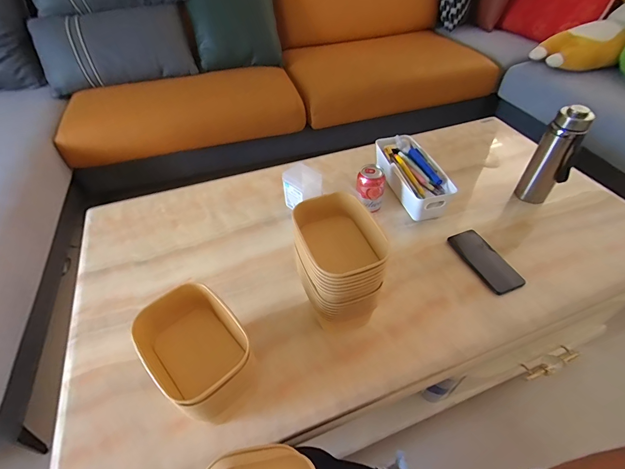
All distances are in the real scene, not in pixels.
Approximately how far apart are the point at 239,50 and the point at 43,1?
73.9 cm

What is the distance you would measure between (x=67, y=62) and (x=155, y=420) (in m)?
1.46

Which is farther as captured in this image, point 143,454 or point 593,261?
point 593,261

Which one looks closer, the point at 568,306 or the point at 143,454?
the point at 143,454

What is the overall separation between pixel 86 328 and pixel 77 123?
0.96 m

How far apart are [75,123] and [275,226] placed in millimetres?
973

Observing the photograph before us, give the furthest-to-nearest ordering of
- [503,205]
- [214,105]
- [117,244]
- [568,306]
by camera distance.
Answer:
[214,105] → [503,205] → [117,244] → [568,306]

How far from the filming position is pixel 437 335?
58.5 centimetres

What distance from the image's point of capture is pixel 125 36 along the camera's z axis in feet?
4.38

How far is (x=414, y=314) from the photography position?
0.62 metres

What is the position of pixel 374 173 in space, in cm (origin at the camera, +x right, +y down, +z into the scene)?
(14.1, -13.8, 74.6)

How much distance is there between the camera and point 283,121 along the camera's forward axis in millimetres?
1403

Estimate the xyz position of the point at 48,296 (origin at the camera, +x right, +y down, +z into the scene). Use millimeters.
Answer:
(-849, 200, 1069)

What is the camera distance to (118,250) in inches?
28.83

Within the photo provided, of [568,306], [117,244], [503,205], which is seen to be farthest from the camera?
[503,205]

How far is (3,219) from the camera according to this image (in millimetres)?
831

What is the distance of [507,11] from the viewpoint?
1.69 metres

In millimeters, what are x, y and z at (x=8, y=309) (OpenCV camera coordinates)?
(-716, 177, 784)

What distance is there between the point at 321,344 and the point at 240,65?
4.370 feet

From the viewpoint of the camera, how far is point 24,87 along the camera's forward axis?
4.427 feet

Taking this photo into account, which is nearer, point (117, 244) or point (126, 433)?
point (126, 433)

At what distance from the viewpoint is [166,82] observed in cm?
137.1

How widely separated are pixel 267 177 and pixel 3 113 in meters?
1.10
